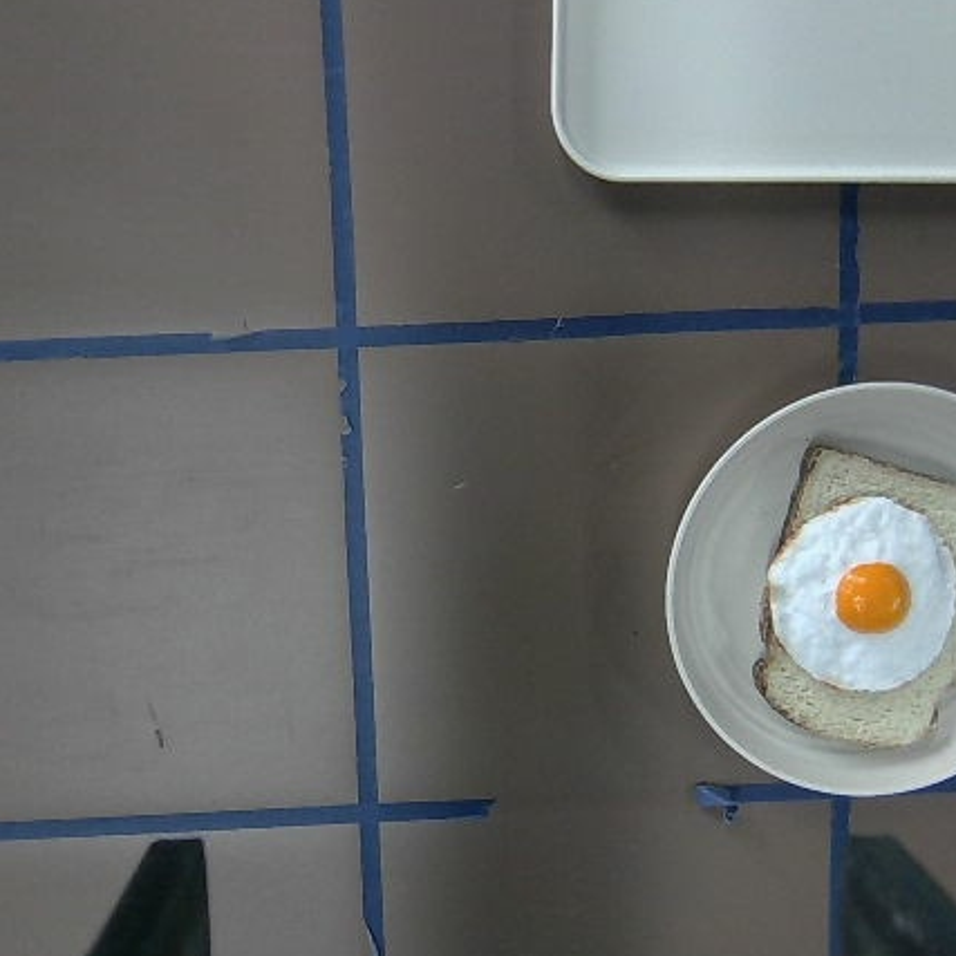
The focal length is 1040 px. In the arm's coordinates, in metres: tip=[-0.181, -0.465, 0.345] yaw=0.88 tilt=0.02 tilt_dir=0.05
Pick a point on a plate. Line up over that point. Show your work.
Plate: pixel (708, 603)
Where the gripper would land: (448, 521)
Gap right in the image ≈ 0.126 m
Gap up in the image ≈ -0.041 m
Image right, in the arm's axes = (cos(yaw), sin(yaw)) = (cos(0.88), sin(0.88)) = (0.637, 0.771)
Image up, in the arm's axes = (-sin(yaw), cos(yaw)) = (-0.771, 0.637)
Move = gap right * image right + gap up * image up = 0.126 * (0.637, 0.771) + (-0.041) * (-0.771, 0.637) = (0.112, 0.071) m
Target = tip + move = (-0.181, -0.465) + (0.112, 0.071) = (-0.069, -0.394) m
Distance to move = sqrt(0.112^2 + 0.071^2) = 0.133 m
Lined up before the move (within 0.02 m)? 0.133 >= 0.02, so no
